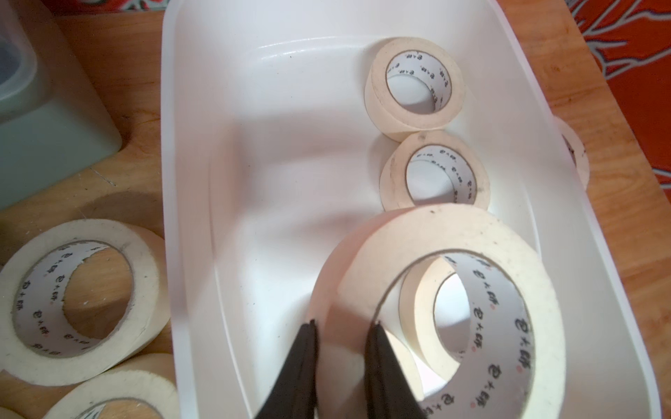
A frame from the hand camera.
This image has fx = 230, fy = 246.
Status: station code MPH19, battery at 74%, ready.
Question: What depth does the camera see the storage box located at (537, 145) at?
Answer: 23.7 centimetres.

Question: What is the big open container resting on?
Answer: A wooden surface

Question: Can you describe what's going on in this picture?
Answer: Dark gripper fingers hold a large roll of cream-coloured tape over a white plastic bin with smaller rolls inside, while more rolls lie on the wood around it.

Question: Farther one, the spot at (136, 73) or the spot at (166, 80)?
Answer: The spot at (136, 73).

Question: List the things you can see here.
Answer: There are several rolls of tape, a white plastic bin, a greyish-green container, dark gripper fingers, a wooden surface and some red patterned material.

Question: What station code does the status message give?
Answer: The station code is MPH19.

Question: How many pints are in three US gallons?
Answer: There are 24 US pints in three US gallons.

